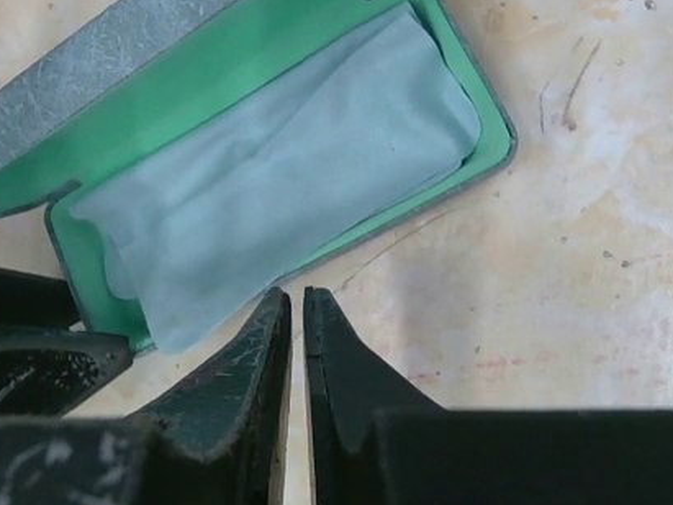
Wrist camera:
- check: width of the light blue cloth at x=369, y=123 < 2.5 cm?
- no
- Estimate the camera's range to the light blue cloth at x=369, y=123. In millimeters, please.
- around 210 mm
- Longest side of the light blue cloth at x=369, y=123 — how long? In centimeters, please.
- around 14.1 cm
